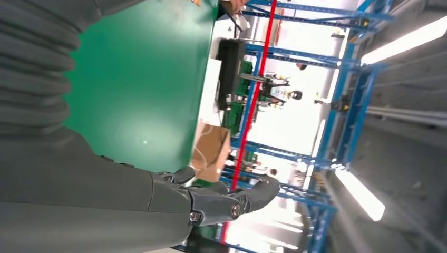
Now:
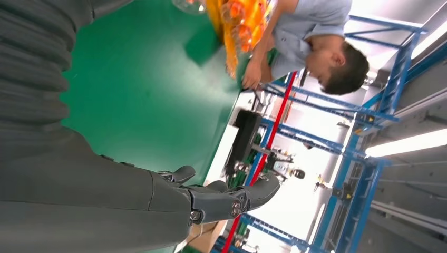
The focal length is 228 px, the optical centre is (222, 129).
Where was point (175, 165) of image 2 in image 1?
[161, 111]
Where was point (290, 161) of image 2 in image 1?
[286, 84]
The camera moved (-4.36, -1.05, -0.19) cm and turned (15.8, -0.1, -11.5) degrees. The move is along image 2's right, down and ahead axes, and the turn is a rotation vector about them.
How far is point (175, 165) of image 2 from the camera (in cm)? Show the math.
Same point in image 1: (161, 111)
Lens distortion: small
Corrected for the turn = (161, 111) rotated by (-15.8, 0.1, 11.5) degrees = (159, 162)
Parallax in x = 159 - 175 = -16 px
Pixels from centre = 159 - 222 = -63 px
Depth = (focal length · move right - pixels from centre · move ahead) / parallax = (228 · (-4.36) - (-63) · (-0.19)) / (-16) = (-994.08 - 11.97) / (-16) = -1006.05 / (-16) = 62.9 cm
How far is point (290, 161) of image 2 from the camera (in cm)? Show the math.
Same point in image 1: (286, 84)
Lens distortion: small
Corrected for the turn = (286, 84) rotated by (-15.8, 0.1, 11.5) degrees = (287, 161)
Parallax in x = 287 - 290 = -3 px, too small to triangulate
Estimated depth ≈ 366.2 cm
